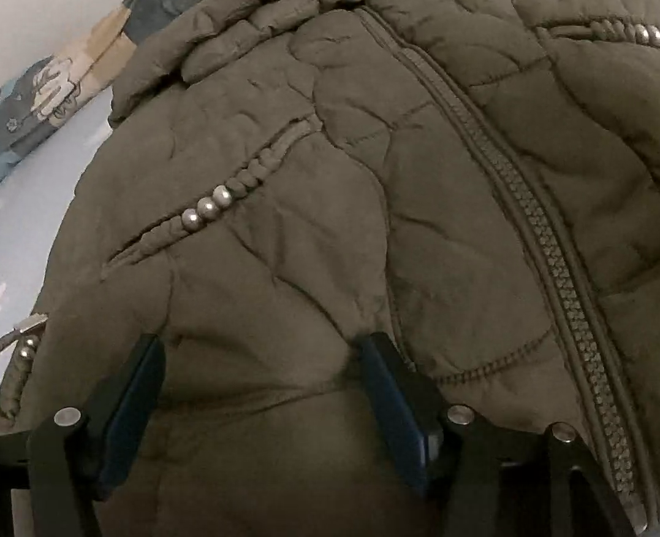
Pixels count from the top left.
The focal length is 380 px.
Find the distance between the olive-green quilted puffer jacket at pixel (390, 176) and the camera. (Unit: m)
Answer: ~0.132 meters
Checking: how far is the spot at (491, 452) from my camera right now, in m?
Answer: ~0.065 meters
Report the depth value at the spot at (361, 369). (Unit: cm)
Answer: ~10.4 centimeters
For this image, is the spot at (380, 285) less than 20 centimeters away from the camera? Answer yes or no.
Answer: yes
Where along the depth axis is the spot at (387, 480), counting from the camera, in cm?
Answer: ~8.5 centimeters
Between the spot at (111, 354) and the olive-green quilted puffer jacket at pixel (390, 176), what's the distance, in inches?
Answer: ~5.1 inches
